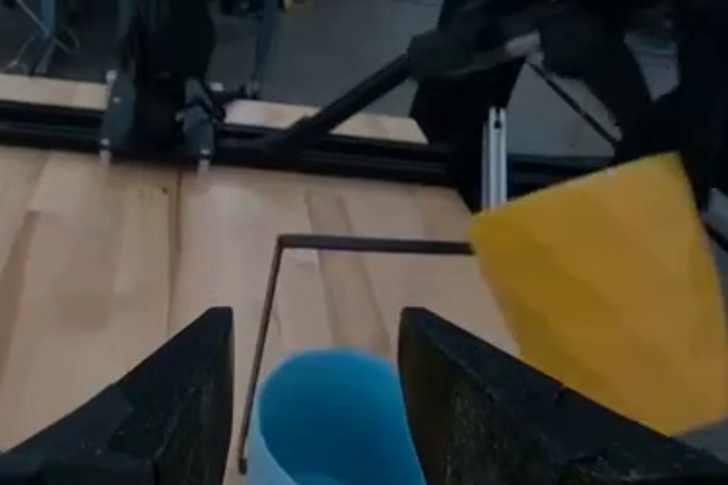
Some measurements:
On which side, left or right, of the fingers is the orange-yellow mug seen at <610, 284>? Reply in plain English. Horizontally, the orange-yellow mug seen at <610, 284> is offset from the gripper to the right.
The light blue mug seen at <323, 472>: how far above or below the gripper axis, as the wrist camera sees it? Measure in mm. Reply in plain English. Seen from the wrist camera, the light blue mug seen at <323, 472> sits off the gripper axis vertically, at 194 millimetres down.
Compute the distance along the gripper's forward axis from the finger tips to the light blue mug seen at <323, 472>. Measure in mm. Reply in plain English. Measured along the approach axis, the fingertips are short of the light blue mug seen at <323, 472> by 192 millimetres.
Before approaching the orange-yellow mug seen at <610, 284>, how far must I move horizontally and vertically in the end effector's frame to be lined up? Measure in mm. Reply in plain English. The alignment correction needed for the orange-yellow mug seen at <610, 284> in gripper coordinates is 117 millimetres right and 43 millimetres down.
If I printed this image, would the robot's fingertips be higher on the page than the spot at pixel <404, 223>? No.
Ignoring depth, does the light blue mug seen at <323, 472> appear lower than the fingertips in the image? Yes.
